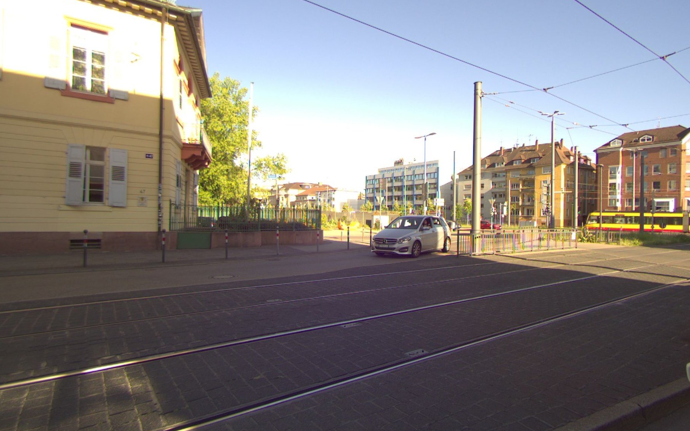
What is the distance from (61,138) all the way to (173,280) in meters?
8.60

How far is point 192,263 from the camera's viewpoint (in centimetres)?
1106

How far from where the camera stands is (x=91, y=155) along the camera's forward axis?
16.5 meters

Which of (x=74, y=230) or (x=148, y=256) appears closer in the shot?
(x=148, y=256)

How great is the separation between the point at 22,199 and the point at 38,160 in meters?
1.31

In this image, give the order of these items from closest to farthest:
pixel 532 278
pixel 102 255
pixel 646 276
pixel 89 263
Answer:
pixel 532 278 → pixel 646 276 → pixel 89 263 → pixel 102 255

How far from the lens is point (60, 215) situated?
12.8 metres

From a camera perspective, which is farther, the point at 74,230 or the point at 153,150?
the point at 153,150

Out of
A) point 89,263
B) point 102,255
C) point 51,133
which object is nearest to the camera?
point 89,263

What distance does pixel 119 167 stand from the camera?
13616 millimetres

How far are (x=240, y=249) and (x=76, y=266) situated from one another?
5.40m

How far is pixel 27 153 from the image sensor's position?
1227 cm

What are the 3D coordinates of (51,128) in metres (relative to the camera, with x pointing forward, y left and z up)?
(12.59, 9.93, 2.83)

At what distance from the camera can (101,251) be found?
1260cm

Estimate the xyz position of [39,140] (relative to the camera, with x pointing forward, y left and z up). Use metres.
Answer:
(12.44, 10.20, 2.40)

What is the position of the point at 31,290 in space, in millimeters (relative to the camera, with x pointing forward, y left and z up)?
(6873, 5807, -1329)

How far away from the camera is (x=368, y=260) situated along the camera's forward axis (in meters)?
11.8

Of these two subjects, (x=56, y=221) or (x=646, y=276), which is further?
(x=56, y=221)

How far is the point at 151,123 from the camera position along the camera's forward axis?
1420cm

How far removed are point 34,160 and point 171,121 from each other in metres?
4.64

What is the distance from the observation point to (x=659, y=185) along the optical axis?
74297 mm

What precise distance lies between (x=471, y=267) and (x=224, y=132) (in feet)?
158

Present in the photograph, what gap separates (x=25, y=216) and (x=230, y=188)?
45601 millimetres
